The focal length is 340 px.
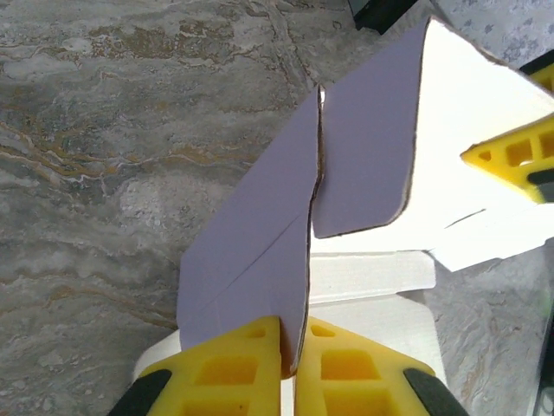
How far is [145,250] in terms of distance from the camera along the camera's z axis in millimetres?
215

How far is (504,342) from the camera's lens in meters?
0.364

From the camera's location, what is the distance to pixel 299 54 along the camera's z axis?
335mm

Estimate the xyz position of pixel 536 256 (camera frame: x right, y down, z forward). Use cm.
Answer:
(34.1, 6.4, 44.9)

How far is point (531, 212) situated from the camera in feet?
0.734

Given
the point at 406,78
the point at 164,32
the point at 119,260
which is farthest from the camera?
the point at 164,32

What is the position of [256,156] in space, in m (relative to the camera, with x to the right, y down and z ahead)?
(-0.020, -0.042, 0.276)

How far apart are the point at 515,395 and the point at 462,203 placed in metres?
0.269

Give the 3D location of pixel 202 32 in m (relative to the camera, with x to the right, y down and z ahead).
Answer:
(-0.066, -0.149, 0.285)

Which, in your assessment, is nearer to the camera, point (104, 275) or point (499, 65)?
point (499, 65)

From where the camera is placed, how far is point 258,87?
0.975ft

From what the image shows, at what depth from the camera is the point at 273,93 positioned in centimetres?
30.4

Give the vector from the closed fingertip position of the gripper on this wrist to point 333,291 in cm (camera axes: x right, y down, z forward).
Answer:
(4.0, 3.0, 17.5)

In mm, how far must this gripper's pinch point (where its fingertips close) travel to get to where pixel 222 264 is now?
59

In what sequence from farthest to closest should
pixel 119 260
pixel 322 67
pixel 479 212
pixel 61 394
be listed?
pixel 322 67, pixel 479 212, pixel 119 260, pixel 61 394

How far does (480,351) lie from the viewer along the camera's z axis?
34.1 centimetres

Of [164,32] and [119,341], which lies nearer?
[119,341]

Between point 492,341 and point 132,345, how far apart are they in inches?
13.91

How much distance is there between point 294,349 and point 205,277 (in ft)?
0.323

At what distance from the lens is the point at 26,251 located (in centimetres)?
18.4

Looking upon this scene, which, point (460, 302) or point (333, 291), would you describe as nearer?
point (333, 291)

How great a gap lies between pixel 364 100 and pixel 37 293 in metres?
0.195

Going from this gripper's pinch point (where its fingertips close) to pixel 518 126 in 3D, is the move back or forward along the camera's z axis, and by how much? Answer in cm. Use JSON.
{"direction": "forward", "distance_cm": 4.1}

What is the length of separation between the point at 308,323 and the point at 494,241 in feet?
0.828

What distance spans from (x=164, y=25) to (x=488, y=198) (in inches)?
10.56

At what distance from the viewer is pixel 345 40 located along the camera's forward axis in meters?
0.378

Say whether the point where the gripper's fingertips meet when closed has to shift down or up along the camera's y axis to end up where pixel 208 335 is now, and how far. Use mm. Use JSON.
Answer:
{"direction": "down", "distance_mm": 20}
